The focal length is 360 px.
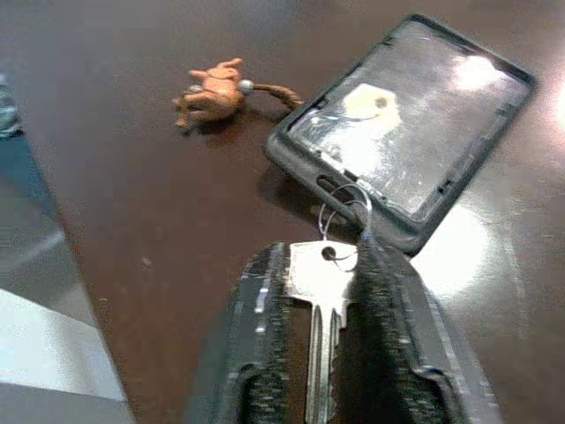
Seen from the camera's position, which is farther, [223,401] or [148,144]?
[148,144]

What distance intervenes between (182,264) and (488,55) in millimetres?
150

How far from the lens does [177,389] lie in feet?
0.32

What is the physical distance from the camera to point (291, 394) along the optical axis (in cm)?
9.7

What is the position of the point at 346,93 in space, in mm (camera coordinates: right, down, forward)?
(24, -47, 143)

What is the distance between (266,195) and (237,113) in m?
0.05

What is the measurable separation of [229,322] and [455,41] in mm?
153

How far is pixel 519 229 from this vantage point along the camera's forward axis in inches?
4.64

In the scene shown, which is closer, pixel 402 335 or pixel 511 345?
pixel 402 335

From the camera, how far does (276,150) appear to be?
0.13 m

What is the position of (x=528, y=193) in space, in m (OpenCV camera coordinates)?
(0.084, -0.006, 0.124)

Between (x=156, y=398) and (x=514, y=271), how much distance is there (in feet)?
0.37

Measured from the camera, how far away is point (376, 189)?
0.400 feet

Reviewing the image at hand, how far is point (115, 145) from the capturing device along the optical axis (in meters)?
0.16

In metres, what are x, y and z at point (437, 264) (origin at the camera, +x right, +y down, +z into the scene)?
(0.048, 0.017, 0.114)

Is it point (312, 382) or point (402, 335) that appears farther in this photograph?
point (312, 382)

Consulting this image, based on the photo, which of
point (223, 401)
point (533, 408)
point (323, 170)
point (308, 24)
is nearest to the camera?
point (223, 401)

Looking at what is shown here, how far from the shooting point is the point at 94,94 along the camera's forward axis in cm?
18.5

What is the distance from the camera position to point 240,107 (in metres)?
0.16

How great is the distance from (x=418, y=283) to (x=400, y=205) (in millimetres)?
39

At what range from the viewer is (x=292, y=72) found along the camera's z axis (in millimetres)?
169

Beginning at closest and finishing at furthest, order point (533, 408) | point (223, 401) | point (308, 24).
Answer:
point (223, 401) → point (533, 408) → point (308, 24)

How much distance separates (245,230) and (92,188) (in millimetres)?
70
